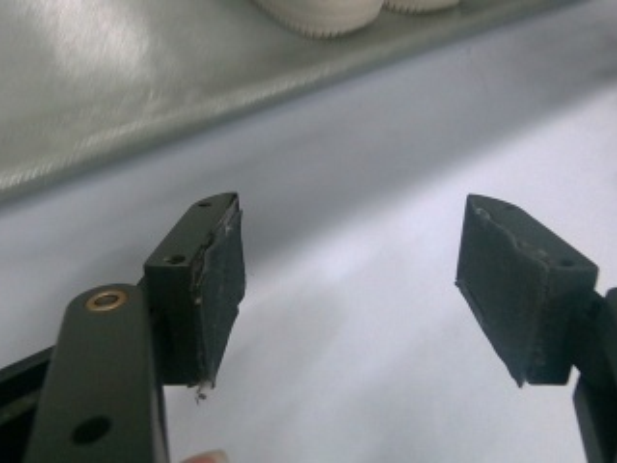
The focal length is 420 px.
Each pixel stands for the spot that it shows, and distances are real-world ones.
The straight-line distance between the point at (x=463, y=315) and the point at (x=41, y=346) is 12.7 cm.
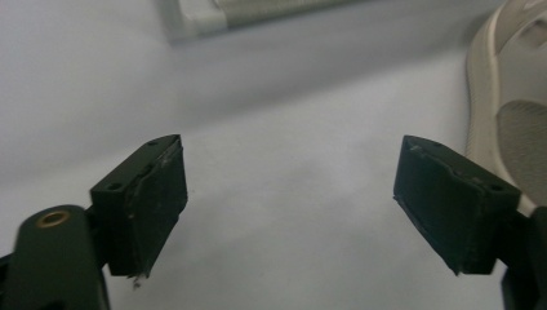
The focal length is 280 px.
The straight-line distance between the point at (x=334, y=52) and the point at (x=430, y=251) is 12.2 cm.
